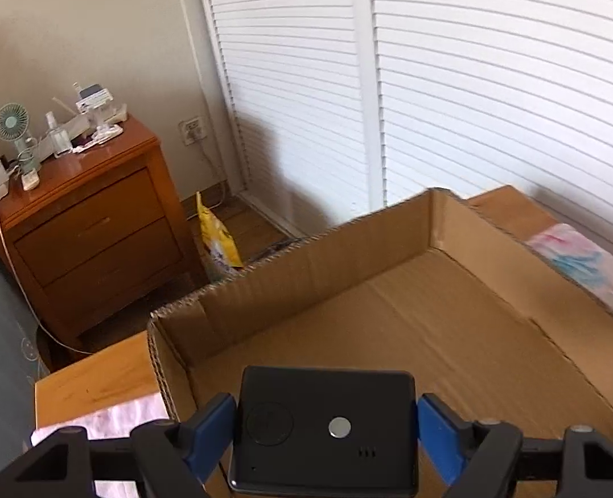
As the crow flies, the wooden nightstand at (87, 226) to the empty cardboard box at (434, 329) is 88.8 cm.
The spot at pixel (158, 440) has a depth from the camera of 8.5 cm.
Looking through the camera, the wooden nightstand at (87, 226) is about 92.3 cm away.
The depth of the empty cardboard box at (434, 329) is 29.9 cm.
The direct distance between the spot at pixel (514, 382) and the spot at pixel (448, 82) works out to 46.8 cm.
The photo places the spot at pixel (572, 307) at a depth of 23.6 cm.
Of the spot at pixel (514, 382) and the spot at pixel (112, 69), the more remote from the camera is the spot at pixel (112, 69).
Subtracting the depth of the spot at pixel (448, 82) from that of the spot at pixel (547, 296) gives -30.9 cm.
